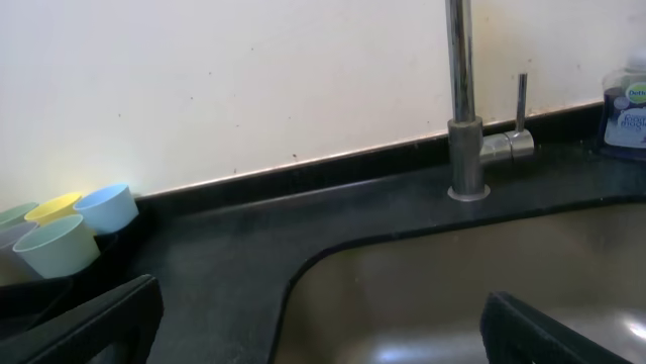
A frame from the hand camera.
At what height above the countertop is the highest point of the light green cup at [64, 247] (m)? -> roughly 0.080 m
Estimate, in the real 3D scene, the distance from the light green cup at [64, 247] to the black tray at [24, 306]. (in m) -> roughly 0.090 m
